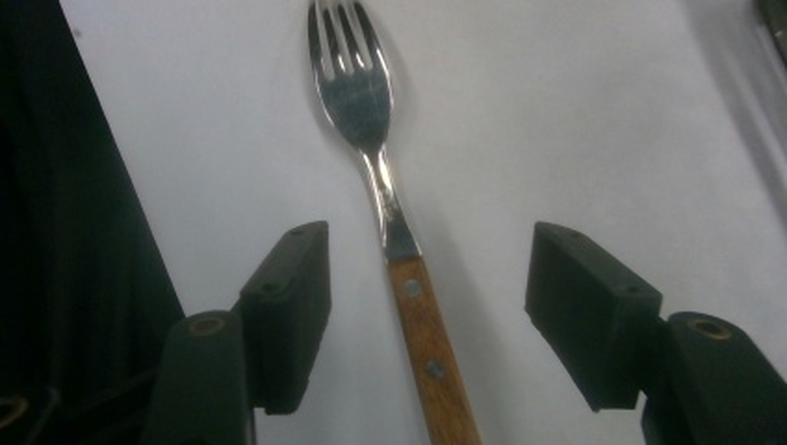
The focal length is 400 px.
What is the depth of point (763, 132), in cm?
15.1
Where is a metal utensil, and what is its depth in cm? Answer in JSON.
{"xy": [348, 60], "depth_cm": 14.3}
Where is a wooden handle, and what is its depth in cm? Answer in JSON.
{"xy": [433, 362], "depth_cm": 11.1}
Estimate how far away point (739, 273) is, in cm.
14.9
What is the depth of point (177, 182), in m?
0.147
